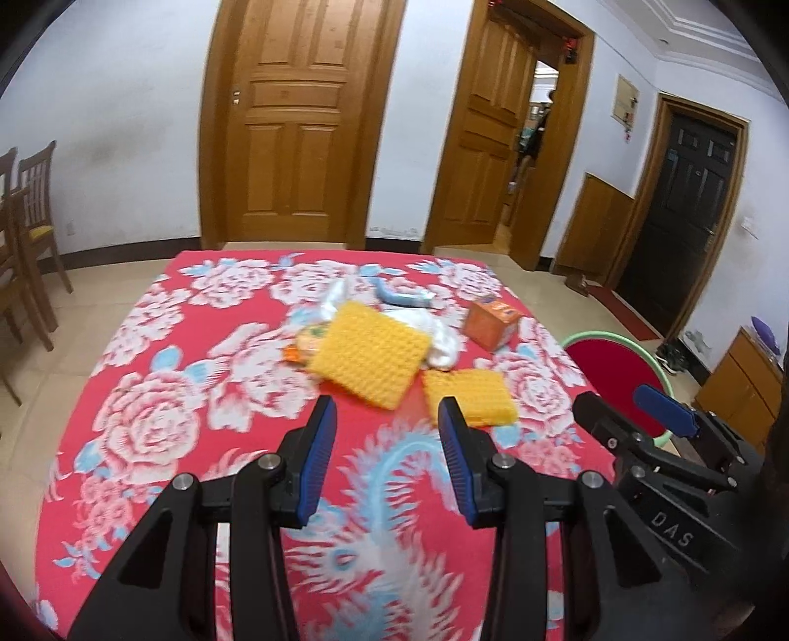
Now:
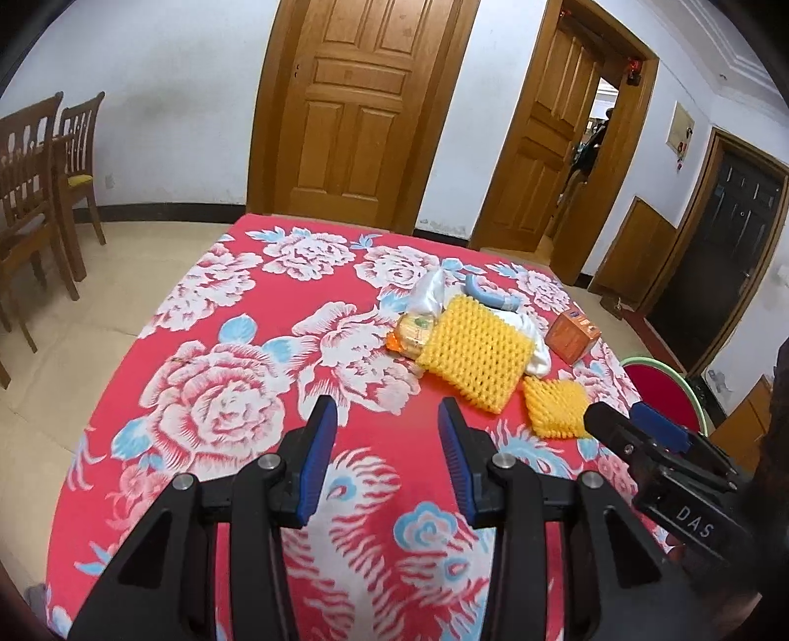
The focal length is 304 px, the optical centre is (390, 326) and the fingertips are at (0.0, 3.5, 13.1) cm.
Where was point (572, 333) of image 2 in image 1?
[486, 320]
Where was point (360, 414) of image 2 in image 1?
[260, 420]
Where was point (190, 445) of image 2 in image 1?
[129, 456]
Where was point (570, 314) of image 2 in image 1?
[483, 301]
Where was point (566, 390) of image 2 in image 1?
[476, 379]
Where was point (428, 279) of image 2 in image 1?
[330, 290]
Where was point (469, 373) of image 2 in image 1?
[358, 374]
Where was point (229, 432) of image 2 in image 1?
[157, 444]
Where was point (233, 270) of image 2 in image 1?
[166, 307]
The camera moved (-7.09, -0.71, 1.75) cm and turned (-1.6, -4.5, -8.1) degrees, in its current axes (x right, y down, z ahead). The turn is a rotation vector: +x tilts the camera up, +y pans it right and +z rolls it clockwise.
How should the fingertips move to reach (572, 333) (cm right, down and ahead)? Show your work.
In image 1: (486, 320)
Lens distortion: too large to triangulate
Estimated depth ≈ 28.8 cm
Right of the camera ≈ 19.8 cm
Down from the camera ≈ 0.8 cm
From the fingertips = (right, down, depth) − fingertips = (19.8, 0.8, 28.8) − (0.0, 3.5, 13.1) = (19.8, -2.7, 15.7) cm
Between the fingers? no
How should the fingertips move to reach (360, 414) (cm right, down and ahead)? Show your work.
In image 1: (260, 420)
Lens distortion: too large to triangulate
Estimated depth ≈ 19.9 cm
Right of the camera ≈ -2.1 cm
Down from the camera ≈ 6.0 cm
From the fingertips = (right, down, depth) − fingertips = (-2.1, 6.0, 19.9) − (0.0, 3.5, 13.1) = (-2.1, 2.5, 6.8) cm
Between the fingers? no
